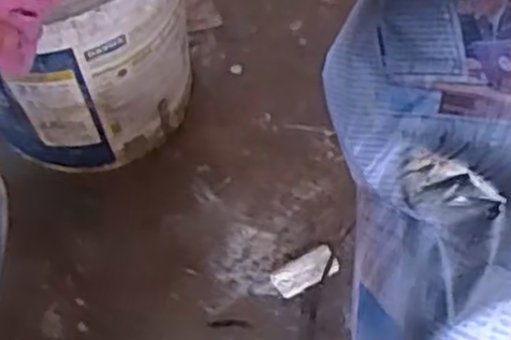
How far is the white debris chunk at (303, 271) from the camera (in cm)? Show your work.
Endpoints: (273, 289), (334, 255)
Actual size ≈ 8.0 cm
Size in pixels = √((334 - 273)² + (289 - 255)²) = 70 px
Focal length ≈ 740 px
Distance = focal length · actual size / size in pixels = 740 · 8.0 / 70 = 84.6 cm
